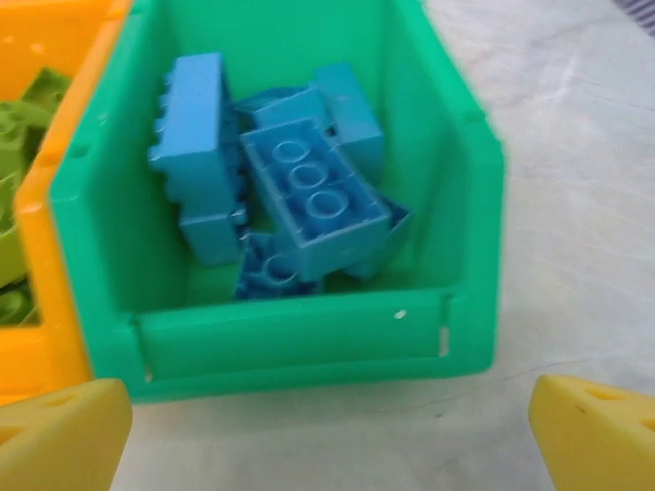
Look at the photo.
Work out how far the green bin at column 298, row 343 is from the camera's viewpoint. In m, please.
0.120 meters
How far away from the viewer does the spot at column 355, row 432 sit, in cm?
14.1 centimeters
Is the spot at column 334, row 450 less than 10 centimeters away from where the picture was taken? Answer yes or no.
no
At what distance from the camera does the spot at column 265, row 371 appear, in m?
0.123 meters
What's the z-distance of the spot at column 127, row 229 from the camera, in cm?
12.7 centimeters
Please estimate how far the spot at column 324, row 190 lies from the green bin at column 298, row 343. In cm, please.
5.3 centimeters
